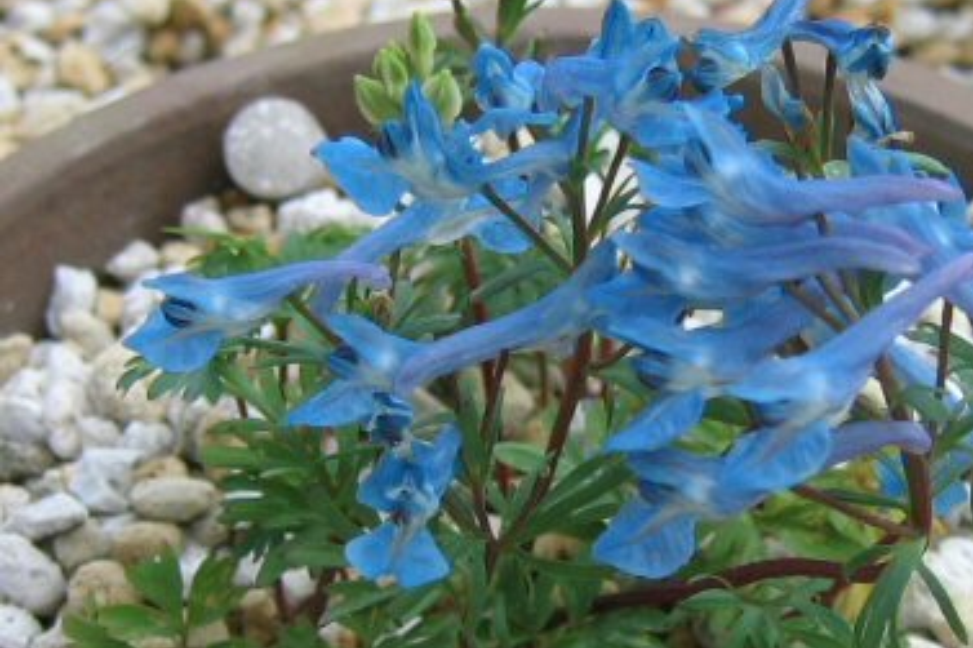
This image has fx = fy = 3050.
### Can you tell if pixel <3, 228> is closer to the camera than the blue flower seen at <765, 182>? Write 1 for yes and 0 for no.
0

### Tell me the distance from the camera to the corydalis plant seen at <633, 375>. Roughly is fine.
236 mm

### What's nearer the camera in this picture, the plant stem seen at <736, 579> or the flower cluster?
the flower cluster

### Compared with pixel <687, 367>, is the gray pebble seen at <274, 148> closer to the camera? Write 1 for yes and 0 for no.
0

### Which one is closer up, pixel <277, 3> or pixel <803, 295>?
pixel <803, 295>

